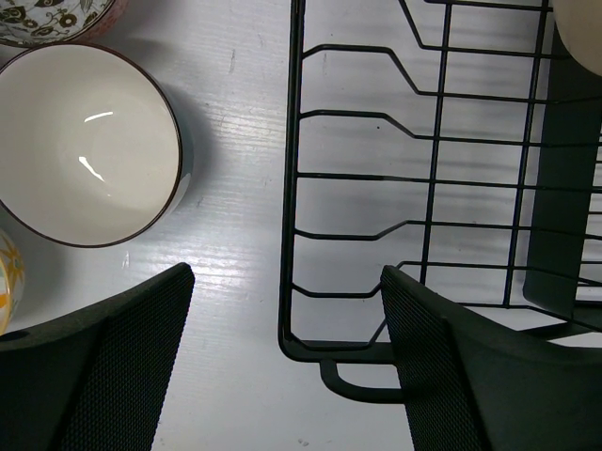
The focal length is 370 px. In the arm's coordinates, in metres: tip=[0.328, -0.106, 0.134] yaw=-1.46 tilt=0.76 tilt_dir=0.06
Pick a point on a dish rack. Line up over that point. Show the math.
Dish rack: at (550, 197)
Going straight down, the gripper lands at: (285, 230)
Gap right in the picture ≈ 0.190 m
Gap up in the picture ≈ 0.027 m
Picture right, in the arm's axes = (cos(yaw), sin(yaw)) = (cos(-1.46), sin(-1.46)) = (0.111, -0.994)
Picture up, in the arm's axes = (-sin(yaw), cos(yaw)) = (0.994, 0.111)
Move = gap right × picture right + gap up × picture up = 0.190 × (0.111, -0.994) + 0.027 × (0.994, 0.111) = (0.048, -0.186) m
Target = tip + move = (0.328, -0.106) + (0.048, -0.186) = (0.376, -0.292) m
Length of the move = √(0.048² + (-0.186)²) = 0.192 m
Lined up already (within 0.02 m)? 0.192 ≥ 0.02, so no
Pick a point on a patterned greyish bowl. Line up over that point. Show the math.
Patterned greyish bowl: at (30, 23)
Going straight down, the gripper lands at: (285, 230)
Gap right in the picture ≈ -0.162 m
Gap up in the picture ≈ 0.136 m
Picture right, in the arm's axes = (cos(yaw), sin(yaw)) = (cos(-1.46), sin(-1.46)) = (0.111, -0.994)
Picture up, in the arm's axes = (-sin(yaw), cos(yaw)) = (0.994, 0.111)
Move = gap right × picture right + gap up × picture up = -0.162 × (0.111, -0.994) + 0.136 × (0.994, 0.111) = (0.117, 0.176) m
Target = tip + move = (0.328, -0.106) + (0.117, 0.176) = (0.445, 0.070) m
Length of the move = √(0.117² + 0.176²) = 0.211 m
Lined up already (within 0.02 m)? 0.211 ≥ 0.02, so no
